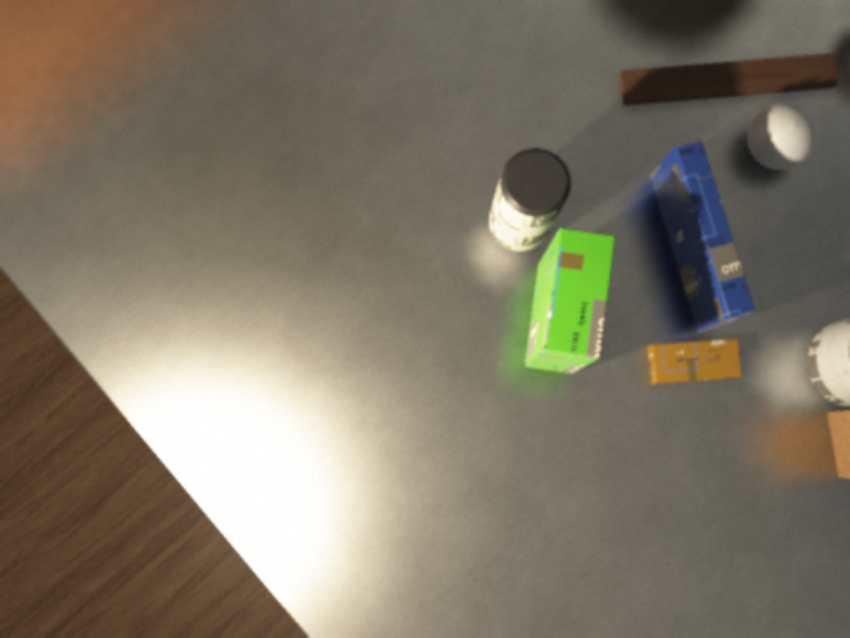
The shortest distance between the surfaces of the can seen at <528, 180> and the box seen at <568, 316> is 1.4 cm.
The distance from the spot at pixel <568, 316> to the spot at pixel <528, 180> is 10.7 cm.
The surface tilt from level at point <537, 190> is 0°.
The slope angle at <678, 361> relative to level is 0°.
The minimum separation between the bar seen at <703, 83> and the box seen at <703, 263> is 6.3 cm.
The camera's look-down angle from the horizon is 82°.
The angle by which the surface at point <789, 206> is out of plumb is 90°.
